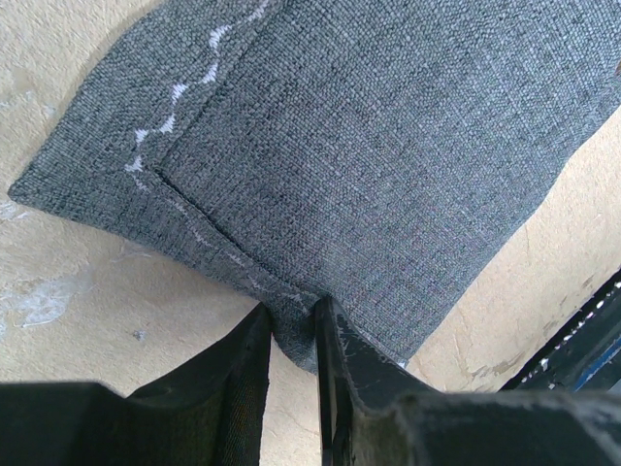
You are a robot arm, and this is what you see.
### Work out which of the spot at (143, 157) and the spot at (580, 311) is closer to the camera.
spot at (143, 157)

### In this picture, how far from the camera is the spot at (577, 348) (centimeters)?
27.7

### What's the z-distance of the spot at (205, 306) from the camera (centimeters)?
15.0

### Range to the spot at (52, 23) (centimeters)?
9.8

### What's the distance from my viewpoint to the spot at (159, 387) (centimeters)?
7.6

### In this picture, how far from the camera is the spot at (403, 326) (centimeters)?
17.6

### Taking depth into account, what's the distance between the spot at (143, 157) and the spot at (580, 311) (centimeters)?
27.4

### Estimate the distance that separates the spot at (159, 387) and the spot at (577, 348). I need it in centimeters.
29.5

